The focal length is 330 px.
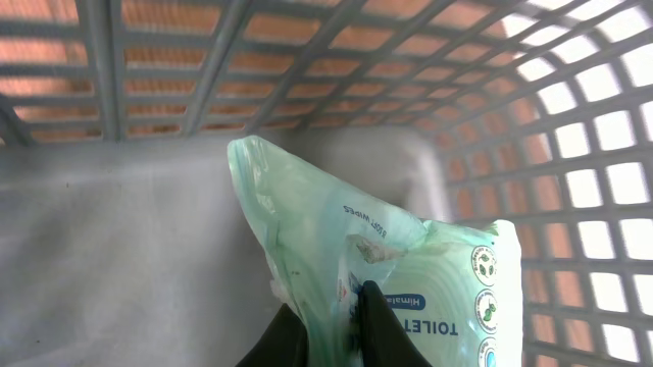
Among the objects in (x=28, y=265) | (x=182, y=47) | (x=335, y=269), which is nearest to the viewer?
(x=335, y=269)

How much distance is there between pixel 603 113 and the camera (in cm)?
20.3

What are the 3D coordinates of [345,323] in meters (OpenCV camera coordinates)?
(0.004, 0.034, 0.080)

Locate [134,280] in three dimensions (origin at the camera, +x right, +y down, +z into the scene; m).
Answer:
(-0.105, 0.052, 0.177)

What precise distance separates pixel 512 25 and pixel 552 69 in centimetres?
7.3

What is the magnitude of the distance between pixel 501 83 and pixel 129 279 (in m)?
0.269

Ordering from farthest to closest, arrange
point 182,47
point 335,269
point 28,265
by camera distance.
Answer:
point 28,265 → point 182,47 → point 335,269

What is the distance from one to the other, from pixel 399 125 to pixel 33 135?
0.785 feet

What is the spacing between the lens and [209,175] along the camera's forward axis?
0.670 ft

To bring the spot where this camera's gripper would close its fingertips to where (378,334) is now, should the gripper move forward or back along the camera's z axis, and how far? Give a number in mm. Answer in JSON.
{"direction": "back", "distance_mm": 31}

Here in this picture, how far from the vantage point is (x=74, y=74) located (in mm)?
116

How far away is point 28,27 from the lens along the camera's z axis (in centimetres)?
9.2

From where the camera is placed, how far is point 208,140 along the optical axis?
20.3cm

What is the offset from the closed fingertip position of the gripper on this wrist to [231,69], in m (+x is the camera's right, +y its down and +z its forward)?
(-0.040, -0.081, 0.042)

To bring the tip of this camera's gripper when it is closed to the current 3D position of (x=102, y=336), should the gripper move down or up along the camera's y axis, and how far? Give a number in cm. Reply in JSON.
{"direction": "down", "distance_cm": 4.4}

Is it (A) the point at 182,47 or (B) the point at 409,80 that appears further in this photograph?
(B) the point at 409,80

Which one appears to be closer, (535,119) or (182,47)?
(182,47)

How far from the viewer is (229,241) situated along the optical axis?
205 mm

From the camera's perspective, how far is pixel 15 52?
10.0 cm

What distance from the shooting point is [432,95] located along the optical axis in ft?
0.773

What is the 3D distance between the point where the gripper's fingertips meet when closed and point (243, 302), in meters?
0.127

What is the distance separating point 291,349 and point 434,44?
0.153 m

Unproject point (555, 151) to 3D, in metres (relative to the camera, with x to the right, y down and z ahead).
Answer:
(0.158, -0.023, 0.229)

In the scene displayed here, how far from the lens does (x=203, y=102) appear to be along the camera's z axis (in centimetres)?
15.9

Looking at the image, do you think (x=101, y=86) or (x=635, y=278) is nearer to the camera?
(x=101, y=86)

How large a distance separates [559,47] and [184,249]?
0.255 m

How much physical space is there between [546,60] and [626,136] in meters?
0.066
